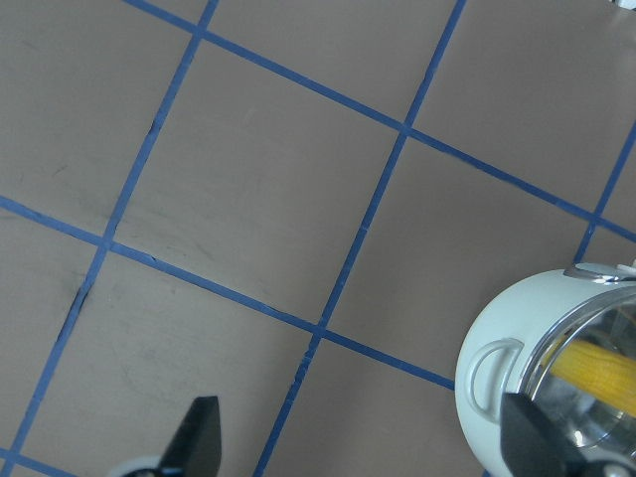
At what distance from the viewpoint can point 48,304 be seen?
0.466 metres

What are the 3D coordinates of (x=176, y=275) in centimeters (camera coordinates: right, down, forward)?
(-15.2, 4.0, 47.8)

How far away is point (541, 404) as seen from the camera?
1.579 ft

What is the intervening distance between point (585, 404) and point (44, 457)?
1.852ft

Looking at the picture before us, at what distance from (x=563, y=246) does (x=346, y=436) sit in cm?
32.3

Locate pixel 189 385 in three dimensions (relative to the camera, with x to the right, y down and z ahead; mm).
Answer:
(-139, 154, 481)

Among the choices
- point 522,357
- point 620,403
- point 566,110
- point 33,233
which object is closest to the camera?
point 522,357

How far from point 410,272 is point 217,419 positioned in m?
0.384

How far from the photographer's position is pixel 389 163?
1.636 feet

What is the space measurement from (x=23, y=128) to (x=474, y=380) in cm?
49.9

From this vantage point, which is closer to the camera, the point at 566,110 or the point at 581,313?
the point at 581,313

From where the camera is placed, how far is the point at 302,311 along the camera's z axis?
1.614 ft

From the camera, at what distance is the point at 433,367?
508 millimetres

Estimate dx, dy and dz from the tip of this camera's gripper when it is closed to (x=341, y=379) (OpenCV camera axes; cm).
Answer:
(0.9, 9.5, 33.7)

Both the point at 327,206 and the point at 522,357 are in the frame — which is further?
the point at 327,206

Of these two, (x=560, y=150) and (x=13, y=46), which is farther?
(x=560, y=150)

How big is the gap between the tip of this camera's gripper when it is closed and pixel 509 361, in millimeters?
274

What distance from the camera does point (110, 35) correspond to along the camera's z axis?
1.533 feet

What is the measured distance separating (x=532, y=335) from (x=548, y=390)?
135 millimetres

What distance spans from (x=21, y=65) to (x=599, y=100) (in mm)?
622

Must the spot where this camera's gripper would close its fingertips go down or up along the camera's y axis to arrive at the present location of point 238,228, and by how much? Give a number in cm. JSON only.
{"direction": "up", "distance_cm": 6.9}

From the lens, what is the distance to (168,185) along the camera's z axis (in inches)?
18.74

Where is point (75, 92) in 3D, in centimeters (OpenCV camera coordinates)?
(-25.1, -14.7, 46.5)

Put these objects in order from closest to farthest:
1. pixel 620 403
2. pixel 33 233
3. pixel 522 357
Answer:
pixel 522 357, pixel 620 403, pixel 33 233

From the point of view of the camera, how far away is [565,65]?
51.7 centimetres

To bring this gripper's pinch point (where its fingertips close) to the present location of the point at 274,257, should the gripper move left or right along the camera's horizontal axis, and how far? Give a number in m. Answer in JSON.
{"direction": "left", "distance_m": 0.062}

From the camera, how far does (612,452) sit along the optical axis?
1.549 feet
